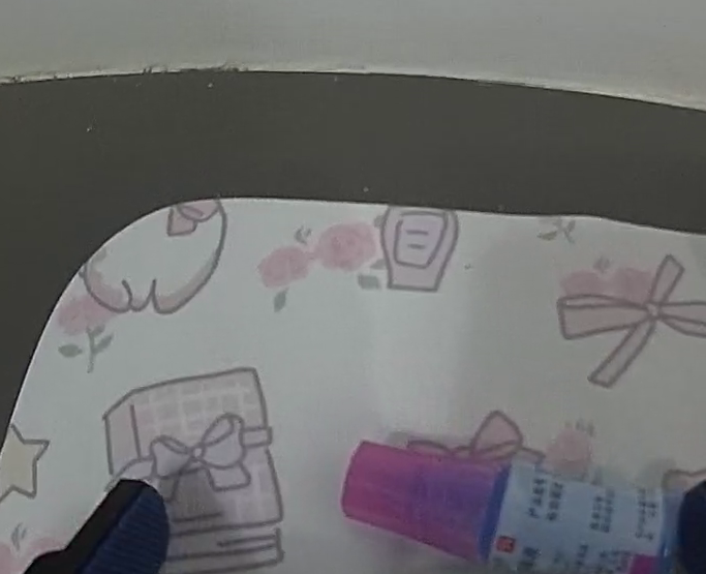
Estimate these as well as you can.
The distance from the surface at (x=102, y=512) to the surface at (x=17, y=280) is 3 inches.
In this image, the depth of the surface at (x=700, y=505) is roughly 4 inches.
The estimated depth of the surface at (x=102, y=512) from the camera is 4 inches.
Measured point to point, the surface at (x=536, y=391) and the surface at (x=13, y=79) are 8 inches apart.
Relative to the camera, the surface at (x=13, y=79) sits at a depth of 8 inches.
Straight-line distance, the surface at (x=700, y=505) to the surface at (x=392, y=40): 6 inches.
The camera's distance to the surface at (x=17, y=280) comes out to 6 inches.
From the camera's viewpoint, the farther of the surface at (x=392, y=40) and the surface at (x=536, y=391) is the surface at (x=392, y=40).
